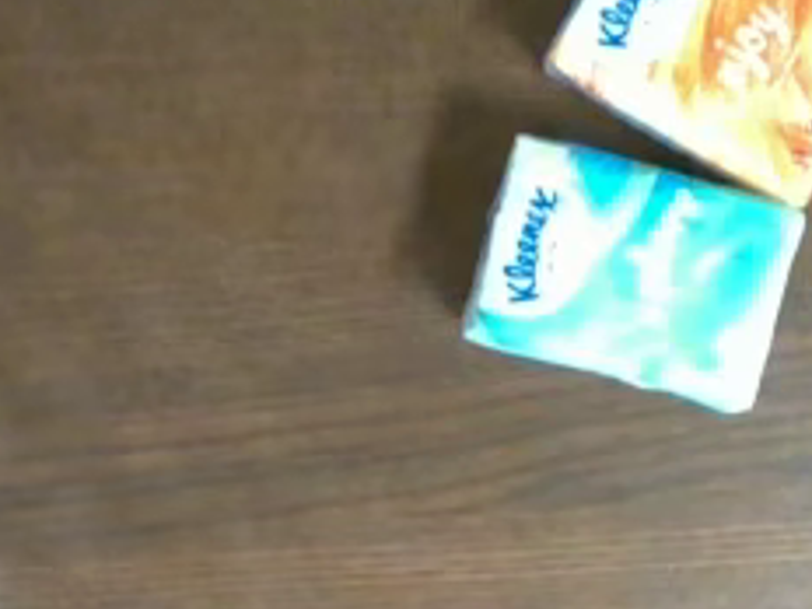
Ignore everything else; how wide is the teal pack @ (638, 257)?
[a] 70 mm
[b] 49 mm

b

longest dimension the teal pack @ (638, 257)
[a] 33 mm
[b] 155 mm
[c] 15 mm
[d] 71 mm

d

